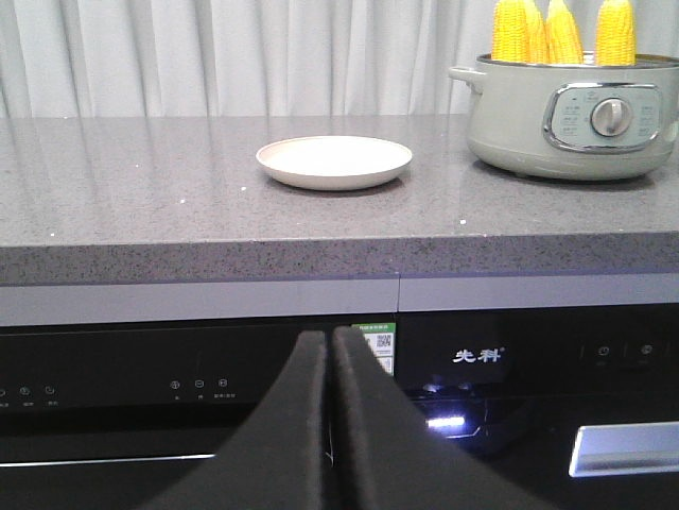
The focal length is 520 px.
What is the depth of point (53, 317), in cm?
50.8
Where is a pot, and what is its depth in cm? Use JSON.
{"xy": [586, 121], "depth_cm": 56.3}
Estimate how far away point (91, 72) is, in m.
1.015
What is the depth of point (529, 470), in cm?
62.1
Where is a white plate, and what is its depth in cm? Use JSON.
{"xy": [329, 164], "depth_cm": 69.6}
